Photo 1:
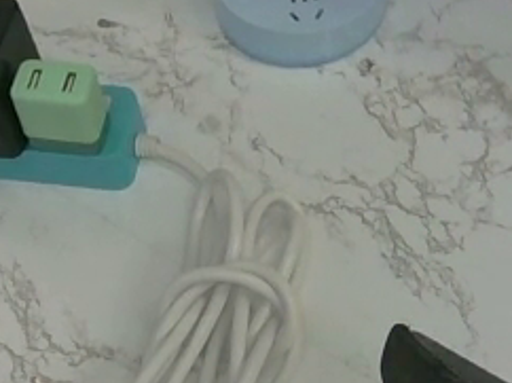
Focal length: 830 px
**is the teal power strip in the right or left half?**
left

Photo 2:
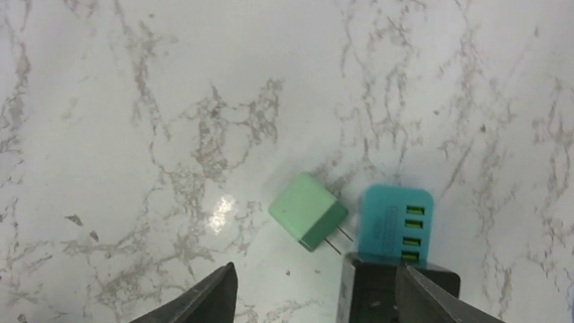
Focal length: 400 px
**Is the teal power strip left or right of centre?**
right

